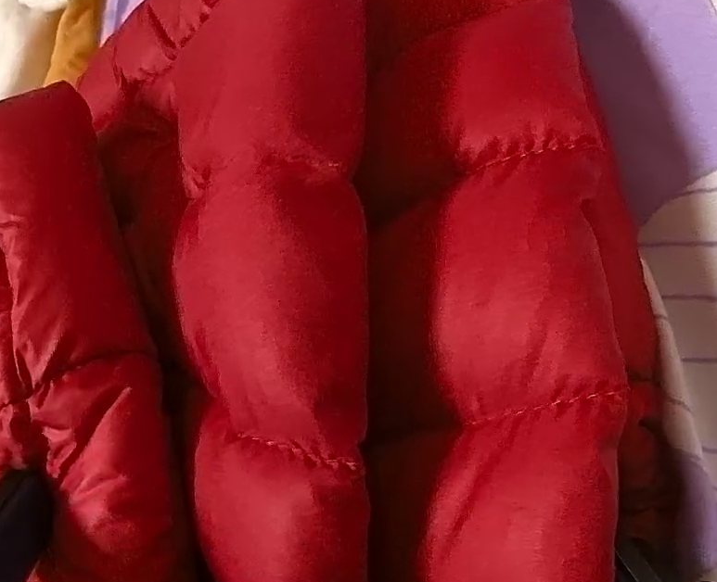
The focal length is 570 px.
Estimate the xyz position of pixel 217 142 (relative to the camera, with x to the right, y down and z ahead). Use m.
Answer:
(-0.022, -0.024, 0.090)

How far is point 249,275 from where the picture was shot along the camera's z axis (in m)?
0.082

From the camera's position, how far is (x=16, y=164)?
0.103m

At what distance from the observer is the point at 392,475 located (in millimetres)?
90

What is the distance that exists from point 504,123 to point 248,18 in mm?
47

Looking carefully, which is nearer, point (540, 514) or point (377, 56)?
point (540, 514)

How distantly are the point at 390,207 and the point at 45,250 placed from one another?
2.57 inches

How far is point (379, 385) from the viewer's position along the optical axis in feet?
0.311

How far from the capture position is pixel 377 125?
10.4cm

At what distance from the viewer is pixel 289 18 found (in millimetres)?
88

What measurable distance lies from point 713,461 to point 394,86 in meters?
0.093

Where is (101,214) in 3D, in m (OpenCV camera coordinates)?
(-0.053, -0.017, 0.113)

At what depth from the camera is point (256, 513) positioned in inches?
3.19

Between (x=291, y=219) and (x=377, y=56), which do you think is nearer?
(x=291, y=219)

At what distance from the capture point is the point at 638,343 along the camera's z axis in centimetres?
9.6

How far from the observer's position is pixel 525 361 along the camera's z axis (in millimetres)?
80

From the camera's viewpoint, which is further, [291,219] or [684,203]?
[684,203]

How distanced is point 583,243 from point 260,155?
0.165 ft

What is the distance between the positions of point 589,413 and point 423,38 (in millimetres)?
75

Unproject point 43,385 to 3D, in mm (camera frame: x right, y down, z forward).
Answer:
(-57, 17, 94)

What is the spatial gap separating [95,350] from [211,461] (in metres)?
0.031
